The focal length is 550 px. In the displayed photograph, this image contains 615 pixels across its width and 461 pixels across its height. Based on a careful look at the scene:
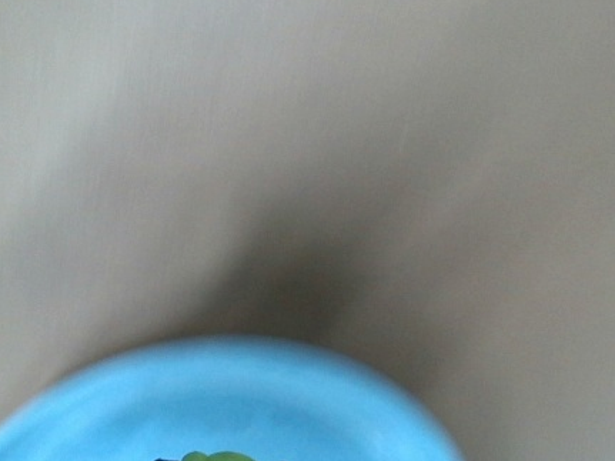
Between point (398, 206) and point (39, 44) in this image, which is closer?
point (39, 44)

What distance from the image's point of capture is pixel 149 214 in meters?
0.181

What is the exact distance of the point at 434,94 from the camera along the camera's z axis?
0.197m

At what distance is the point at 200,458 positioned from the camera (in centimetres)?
13.9

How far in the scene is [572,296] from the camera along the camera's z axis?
220 millimetres

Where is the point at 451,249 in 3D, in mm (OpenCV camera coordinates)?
(52, 7, 206)

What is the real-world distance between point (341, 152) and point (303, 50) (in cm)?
3.5

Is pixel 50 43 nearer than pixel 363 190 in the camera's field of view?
Yes

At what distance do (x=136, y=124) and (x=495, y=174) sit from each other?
126mm

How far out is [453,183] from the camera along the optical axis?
203 millimetres

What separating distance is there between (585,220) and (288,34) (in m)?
0.129

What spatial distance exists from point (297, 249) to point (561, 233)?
100mm

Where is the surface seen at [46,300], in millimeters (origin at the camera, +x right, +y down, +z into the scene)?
(-88, 23, 178)

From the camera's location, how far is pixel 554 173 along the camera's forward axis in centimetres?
21.1

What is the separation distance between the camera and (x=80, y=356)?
0.597 ft

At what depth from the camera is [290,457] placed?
0.198m
